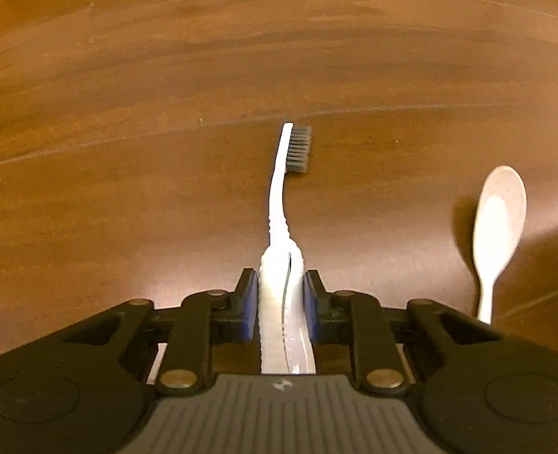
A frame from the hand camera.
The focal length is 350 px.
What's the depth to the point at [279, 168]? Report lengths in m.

Around 0.183 m.

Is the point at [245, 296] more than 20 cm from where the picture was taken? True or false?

false

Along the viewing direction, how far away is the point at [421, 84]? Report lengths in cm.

21.3 cm or so.

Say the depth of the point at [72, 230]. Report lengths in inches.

Depth: 6.8 in.

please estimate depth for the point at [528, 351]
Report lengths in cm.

About 6.4 cm.

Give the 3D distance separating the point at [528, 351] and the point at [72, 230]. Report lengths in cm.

The distance is about 20.5 cm.

